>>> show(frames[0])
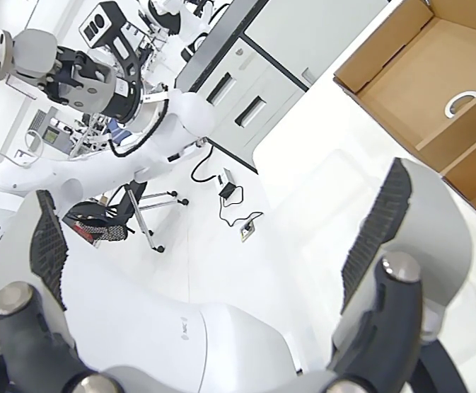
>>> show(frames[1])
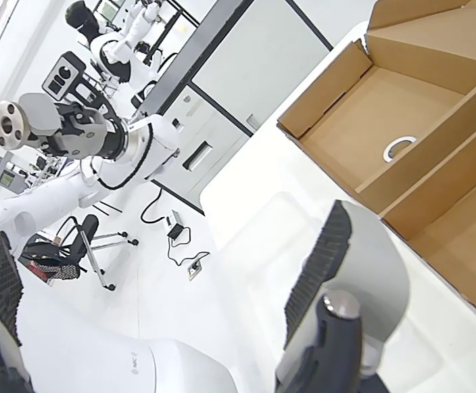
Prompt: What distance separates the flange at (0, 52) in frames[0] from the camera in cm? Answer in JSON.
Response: {"estimate_cm": 34.2}

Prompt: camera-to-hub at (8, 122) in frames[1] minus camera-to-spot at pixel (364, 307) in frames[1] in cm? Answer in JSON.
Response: {"estimate_cm": 25.6}

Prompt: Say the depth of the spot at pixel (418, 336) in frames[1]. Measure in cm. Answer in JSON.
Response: {"estimate_cm": 39.5}

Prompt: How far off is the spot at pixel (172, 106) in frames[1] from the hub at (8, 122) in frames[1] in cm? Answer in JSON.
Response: {"estimate_cm": 70.9}

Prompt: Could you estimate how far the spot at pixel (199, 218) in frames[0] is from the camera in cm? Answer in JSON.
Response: {"estimate_cm": 305.3}

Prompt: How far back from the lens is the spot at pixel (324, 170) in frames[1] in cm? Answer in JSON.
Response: {"estimate_cm": 60.1}

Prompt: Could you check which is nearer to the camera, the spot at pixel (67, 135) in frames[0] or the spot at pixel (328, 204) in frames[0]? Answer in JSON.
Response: {"estimate": "spot at pixel (328, 204) in frames[0]"}

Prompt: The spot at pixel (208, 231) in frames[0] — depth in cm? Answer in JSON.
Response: {"estimate_cm": 281.9}

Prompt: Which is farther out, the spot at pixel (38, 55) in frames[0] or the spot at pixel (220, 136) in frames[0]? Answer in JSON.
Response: {"estimate": "spot at pixel (220, 136) in frames[0]"}

